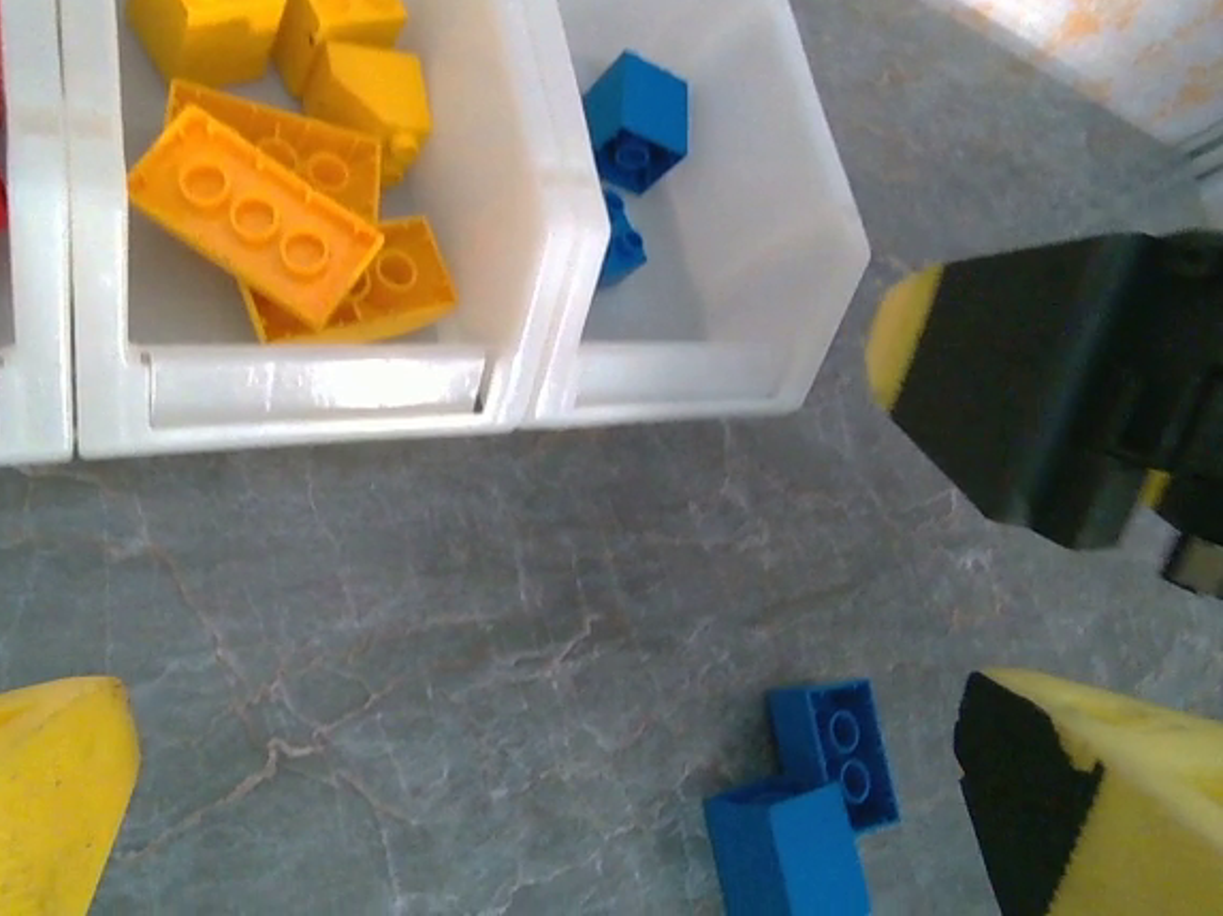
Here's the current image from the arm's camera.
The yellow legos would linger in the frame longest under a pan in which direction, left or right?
left
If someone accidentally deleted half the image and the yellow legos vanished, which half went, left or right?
left
